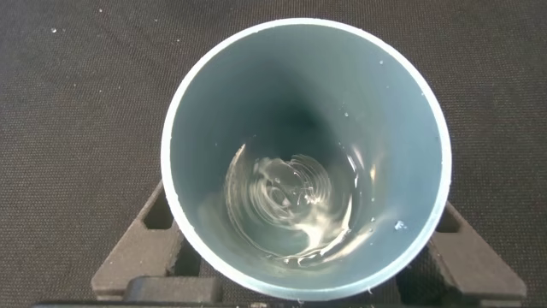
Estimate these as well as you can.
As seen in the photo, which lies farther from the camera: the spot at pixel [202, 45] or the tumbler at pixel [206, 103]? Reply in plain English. The spot at pixel [202, 45] is more distant.
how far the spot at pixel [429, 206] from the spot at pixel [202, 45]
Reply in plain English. Somewhere around 18.2 centimetres.
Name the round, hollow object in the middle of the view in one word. Cup
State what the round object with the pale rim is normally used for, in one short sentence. It is normally used for holding drinks.
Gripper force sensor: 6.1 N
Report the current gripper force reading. 6.1 N
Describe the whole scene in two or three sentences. A blue-grey cup with a pale rim is seen from above, with shiny reflections and ring patterns at its bottom. Dark grey gripper parts are visible on both sides of it near the bottom of the view. The background is a dark, textured surface with a few small white specks.
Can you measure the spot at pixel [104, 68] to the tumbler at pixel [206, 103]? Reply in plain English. I get 15.0 centimetres.
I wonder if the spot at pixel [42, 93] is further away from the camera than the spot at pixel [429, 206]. Yes.
